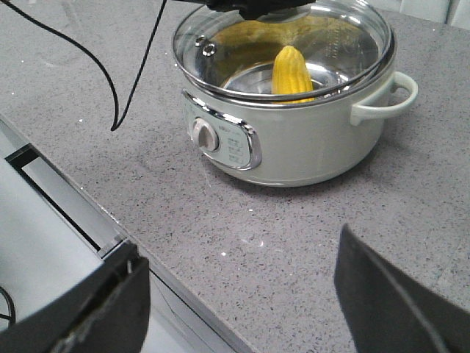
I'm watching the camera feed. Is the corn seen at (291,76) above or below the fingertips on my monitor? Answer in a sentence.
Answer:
In the image, the corn seen at (291,76) is above the fingertips.
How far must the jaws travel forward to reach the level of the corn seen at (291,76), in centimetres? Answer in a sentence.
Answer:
Projected onto the approach axis, the distance from the fingertips to the corn seen at (291,76) comes to 34.0 cm.
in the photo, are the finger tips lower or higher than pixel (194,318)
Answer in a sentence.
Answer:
In the photo, the finger tips appear higher than pixel (194,318).
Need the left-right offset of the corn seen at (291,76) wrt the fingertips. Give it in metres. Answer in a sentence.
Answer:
The TCP must translate sideways to align with the corn seen at (291,76), by 0.063 m right.
